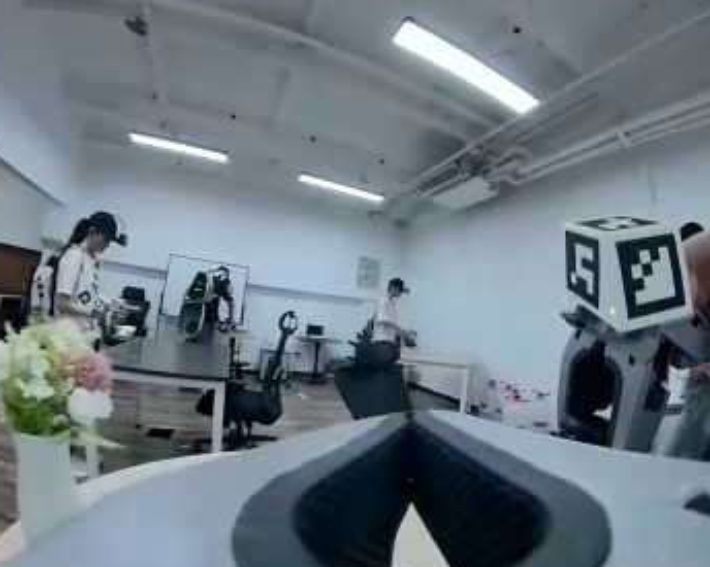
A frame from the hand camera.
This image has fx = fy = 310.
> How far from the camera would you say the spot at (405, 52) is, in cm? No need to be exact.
256 cm, roughly.
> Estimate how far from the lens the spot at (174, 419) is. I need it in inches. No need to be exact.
Roughly 107 in.
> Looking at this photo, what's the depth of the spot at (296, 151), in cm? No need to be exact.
Estimated at 438 cm.
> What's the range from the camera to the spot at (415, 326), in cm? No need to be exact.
538 cm from the camera.
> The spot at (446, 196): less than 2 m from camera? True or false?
False.
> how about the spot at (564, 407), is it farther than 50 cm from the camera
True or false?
False.
